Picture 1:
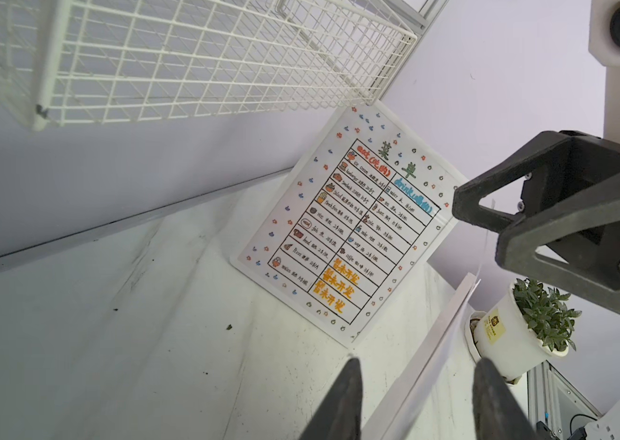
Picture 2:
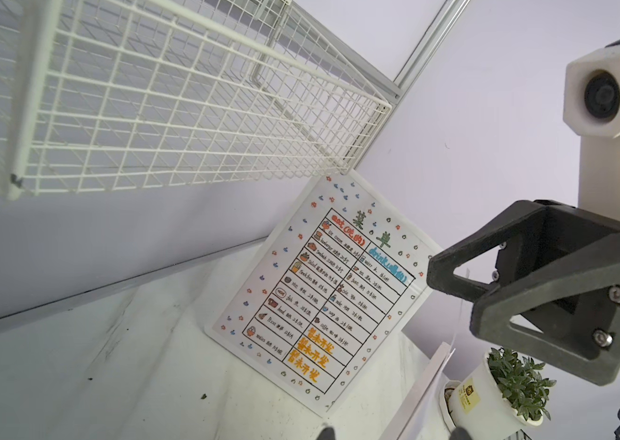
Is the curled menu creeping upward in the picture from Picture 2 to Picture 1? yes
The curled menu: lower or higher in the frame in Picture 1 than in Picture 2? higher
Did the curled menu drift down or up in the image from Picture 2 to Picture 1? up
